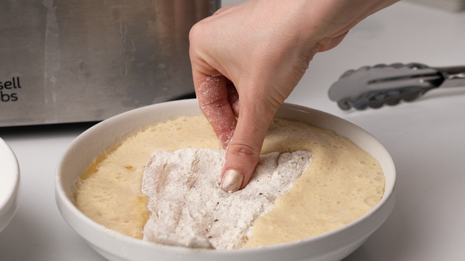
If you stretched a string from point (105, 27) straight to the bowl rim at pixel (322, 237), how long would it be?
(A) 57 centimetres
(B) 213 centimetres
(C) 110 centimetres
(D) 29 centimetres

D

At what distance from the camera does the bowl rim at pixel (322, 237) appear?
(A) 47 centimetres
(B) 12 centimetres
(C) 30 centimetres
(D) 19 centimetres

A

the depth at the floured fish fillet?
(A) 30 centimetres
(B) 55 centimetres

B

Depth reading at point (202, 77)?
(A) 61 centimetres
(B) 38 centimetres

A

